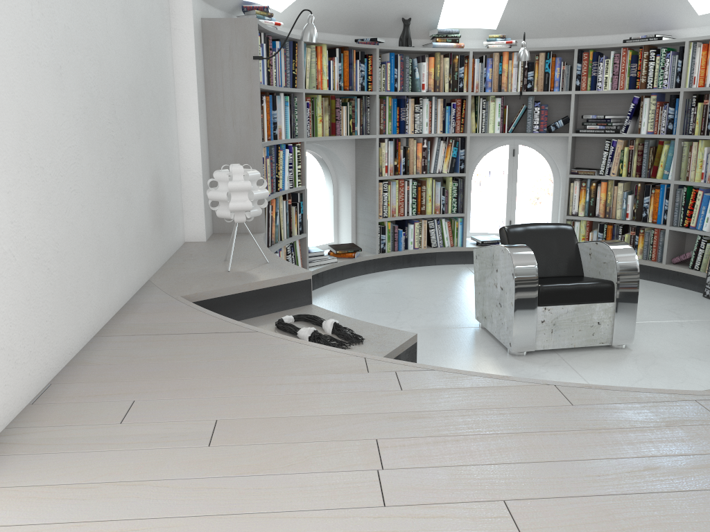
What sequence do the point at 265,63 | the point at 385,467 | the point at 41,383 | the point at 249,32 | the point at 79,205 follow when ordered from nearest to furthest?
the point at 385,467 < the point at 41,383 < the point at 79,205 < the point at 249,32 < the point at 265,63

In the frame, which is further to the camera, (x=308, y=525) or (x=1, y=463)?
(x=1, y=463)

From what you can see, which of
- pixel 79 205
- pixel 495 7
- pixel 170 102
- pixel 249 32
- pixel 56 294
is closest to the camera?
pixel 56 294

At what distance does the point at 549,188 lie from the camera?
31421 millimetres

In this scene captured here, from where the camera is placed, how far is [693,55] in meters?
4.95

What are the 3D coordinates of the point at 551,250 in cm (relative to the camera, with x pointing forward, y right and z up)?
(419, 134, -2)

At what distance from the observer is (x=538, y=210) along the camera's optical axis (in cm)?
3154

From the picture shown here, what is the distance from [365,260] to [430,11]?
234 cm

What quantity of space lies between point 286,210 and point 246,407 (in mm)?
3228

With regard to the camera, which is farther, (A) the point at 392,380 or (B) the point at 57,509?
(A) the point at 392,380

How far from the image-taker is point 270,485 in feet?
4.29

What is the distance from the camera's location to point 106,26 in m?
2.40

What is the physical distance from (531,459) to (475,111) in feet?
16.2

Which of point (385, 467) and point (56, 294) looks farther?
point (56, 294)

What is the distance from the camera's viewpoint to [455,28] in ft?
19.1

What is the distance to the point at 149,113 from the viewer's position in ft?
9.93

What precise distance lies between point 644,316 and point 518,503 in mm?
3742

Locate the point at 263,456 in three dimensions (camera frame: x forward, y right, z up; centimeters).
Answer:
(142, -21, -48)

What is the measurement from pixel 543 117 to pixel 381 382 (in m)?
4.57

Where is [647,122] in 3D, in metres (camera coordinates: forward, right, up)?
(5.35, 2.55, 1.09)

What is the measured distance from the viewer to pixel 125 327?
2285mm

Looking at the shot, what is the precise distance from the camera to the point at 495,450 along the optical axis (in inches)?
56.5

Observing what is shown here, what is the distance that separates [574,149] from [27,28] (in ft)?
17.0
